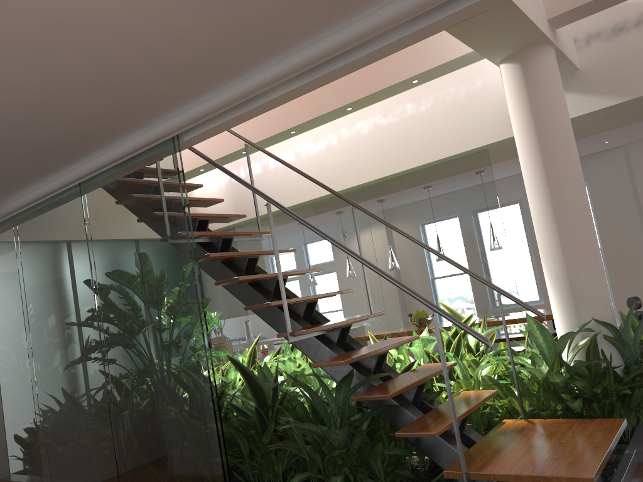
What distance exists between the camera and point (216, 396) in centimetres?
281

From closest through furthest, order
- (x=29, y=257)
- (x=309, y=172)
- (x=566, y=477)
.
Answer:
(x=566, y=477) < (x=29, y=257) < (x=309, y=172)

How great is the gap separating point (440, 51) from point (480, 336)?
7.29 feet

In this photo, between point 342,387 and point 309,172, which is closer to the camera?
point 342,387

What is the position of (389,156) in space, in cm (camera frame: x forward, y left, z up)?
(480, -58, 73)

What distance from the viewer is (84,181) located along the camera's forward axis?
3.42 m

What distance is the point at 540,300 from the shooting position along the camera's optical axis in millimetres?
8716

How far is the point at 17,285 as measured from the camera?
4037 millimetres

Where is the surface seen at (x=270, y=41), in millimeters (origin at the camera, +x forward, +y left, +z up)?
(2183, 198, 784)

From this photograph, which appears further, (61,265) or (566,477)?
(61,265)

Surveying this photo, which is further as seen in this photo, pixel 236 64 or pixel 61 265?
pixel 61 265

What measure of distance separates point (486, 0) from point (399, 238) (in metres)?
3.05

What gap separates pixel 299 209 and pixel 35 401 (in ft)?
9.36

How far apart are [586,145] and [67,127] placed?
5.71 meters

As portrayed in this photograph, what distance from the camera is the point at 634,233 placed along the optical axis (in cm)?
788

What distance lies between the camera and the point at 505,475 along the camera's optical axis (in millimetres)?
2163

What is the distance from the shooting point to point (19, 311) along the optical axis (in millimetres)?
4036

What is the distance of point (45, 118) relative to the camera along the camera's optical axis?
2548mm

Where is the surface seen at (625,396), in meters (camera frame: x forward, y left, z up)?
(3.00, -1.64, -0.84)

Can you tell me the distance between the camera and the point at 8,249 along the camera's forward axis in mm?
4113

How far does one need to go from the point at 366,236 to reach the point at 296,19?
322 cm

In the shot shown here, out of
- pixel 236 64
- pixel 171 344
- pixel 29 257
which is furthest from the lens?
pixel 29 257

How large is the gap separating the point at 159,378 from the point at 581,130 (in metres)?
3.62
